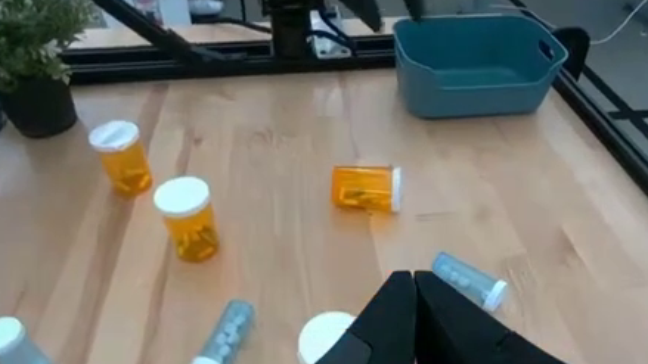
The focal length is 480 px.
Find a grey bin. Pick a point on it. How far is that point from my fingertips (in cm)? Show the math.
Where the fingertips would meet: pixel (410, 288), depth ≈ 10.9 cm
Grey bin: pixel (477, 62), depth ≈ 68.4 cm
Forward = object depth − fingertip depth = 68.4 − 10.9 = 57.5 cm
Right of the fingertips ≈ 15.2 cm
Down from the fingertips ≈ -22.6 cm
Straight-line distance = √(forward² + right² + down²) = √(57.5² + 15.2² + (-22.6)²) = 63.6 cm
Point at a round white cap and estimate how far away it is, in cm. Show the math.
Location: (329, 323)
Opposite edges: (299, 355), (341, 312)
Apparent size = √((341 − 299)² + (355 − 312)²) = 60 px
True size ≈ 3.8 cm
Depth = focal length × true size ÷ apparent size = 480 × 3.8 ÷ 60 = 30.4 cm
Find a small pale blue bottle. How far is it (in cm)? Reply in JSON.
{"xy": [5, 345], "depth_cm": 30.0}
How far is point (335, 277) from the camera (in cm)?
41.9
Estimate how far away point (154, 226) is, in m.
0.46
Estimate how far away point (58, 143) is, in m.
0.55
